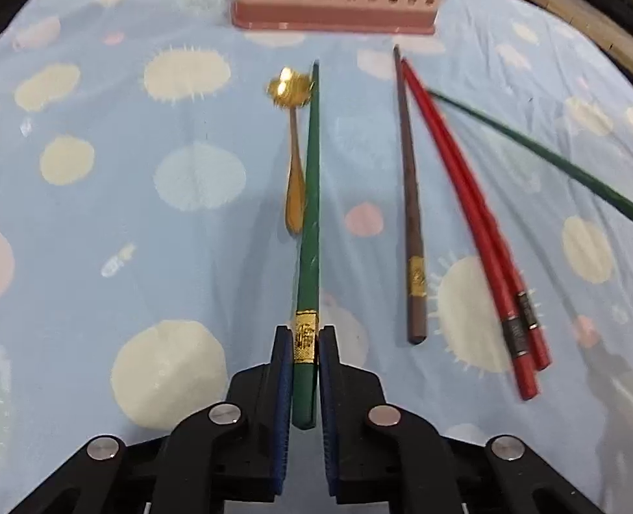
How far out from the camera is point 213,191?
7.54 inches

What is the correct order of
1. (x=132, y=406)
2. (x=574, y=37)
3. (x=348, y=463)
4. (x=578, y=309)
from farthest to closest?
(x=574, y=37) > (x=578, y=309) > (x=132, y=406) > (x=348, y=463)

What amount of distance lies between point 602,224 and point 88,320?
30.1 cm

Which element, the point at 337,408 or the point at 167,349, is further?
the point at 167,349

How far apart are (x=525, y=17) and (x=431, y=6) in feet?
0.63

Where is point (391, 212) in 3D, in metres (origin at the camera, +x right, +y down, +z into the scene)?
(0.038, -0.022, 0.199)

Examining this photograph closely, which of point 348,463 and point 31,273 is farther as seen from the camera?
point 31,273

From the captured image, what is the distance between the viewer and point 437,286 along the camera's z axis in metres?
0.18

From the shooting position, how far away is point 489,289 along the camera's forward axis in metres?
0.18

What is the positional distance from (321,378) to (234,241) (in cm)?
9.8

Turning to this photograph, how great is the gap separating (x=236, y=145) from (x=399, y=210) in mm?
95

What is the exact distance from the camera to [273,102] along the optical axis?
0.766 ft

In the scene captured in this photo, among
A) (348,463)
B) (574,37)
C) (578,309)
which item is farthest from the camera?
(574,37)

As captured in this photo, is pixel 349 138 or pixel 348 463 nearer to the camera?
pixel 348 463

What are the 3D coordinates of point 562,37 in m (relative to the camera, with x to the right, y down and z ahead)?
(0.308, -0.264, 0.370)

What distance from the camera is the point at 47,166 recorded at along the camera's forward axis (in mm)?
183

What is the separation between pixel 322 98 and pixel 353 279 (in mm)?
128

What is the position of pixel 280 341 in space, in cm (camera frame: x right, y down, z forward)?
(-1.0, 2.4, 11.4)

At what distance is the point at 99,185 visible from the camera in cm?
18.3

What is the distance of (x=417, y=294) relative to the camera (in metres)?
0.17

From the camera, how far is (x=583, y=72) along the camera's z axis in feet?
1.09

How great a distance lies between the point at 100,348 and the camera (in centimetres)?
14.1

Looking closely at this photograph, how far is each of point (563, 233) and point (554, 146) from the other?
8.2 cm
